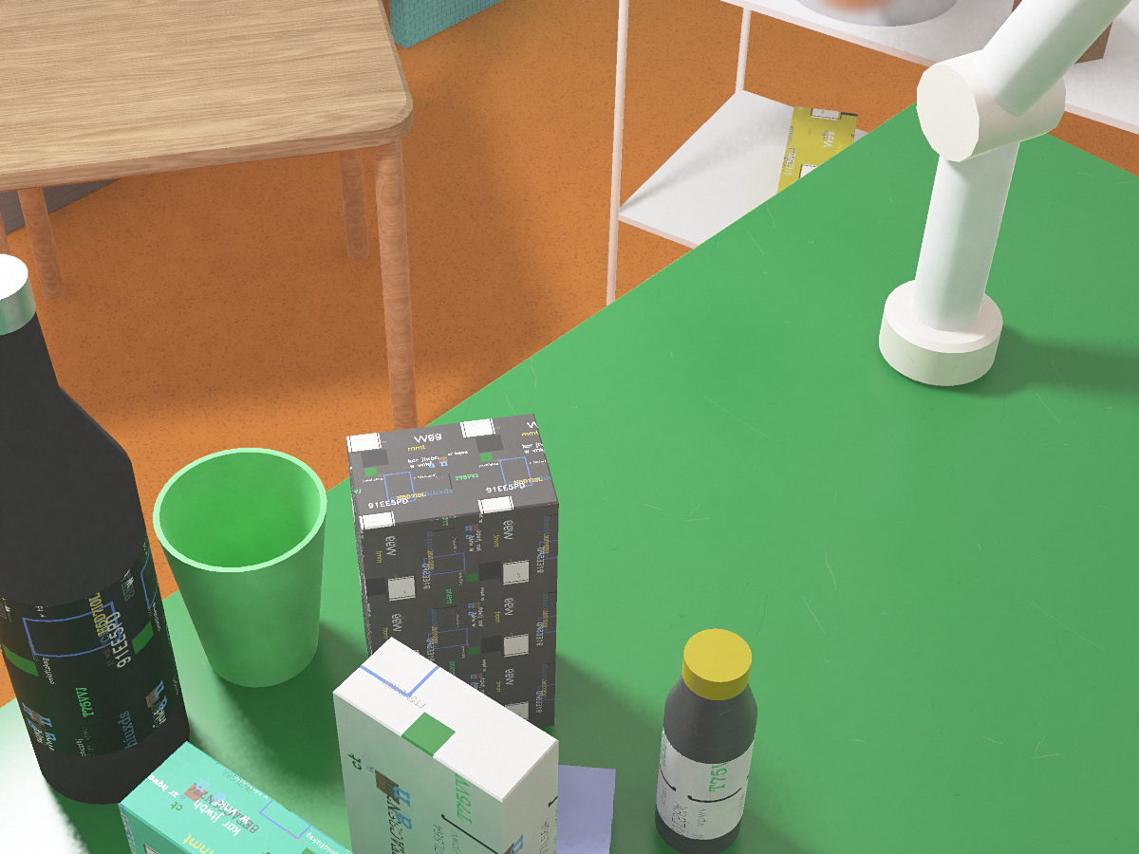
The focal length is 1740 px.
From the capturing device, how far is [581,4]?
2.692m

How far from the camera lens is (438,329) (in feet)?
6.980

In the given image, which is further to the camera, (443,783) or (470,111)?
(470,111)

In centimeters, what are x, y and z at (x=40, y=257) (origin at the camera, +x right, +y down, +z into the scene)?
(-64.1, -20.5, 211.0)

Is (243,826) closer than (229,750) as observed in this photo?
Yes

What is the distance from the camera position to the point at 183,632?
0.936 m

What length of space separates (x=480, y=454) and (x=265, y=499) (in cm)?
15.9

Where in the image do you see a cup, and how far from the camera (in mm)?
(241, 529), 917 mm

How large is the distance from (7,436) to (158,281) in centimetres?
151.3

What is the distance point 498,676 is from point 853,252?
46.8cm

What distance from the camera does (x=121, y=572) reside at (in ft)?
2.510

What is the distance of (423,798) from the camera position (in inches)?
28.41

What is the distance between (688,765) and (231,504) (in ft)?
0.919

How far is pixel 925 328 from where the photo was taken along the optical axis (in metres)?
1.076

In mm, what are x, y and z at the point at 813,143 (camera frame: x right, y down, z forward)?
(254, -294, 1809)

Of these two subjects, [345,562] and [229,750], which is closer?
[229,750]

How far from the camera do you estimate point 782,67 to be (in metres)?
2.571

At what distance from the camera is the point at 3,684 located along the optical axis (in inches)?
67.93
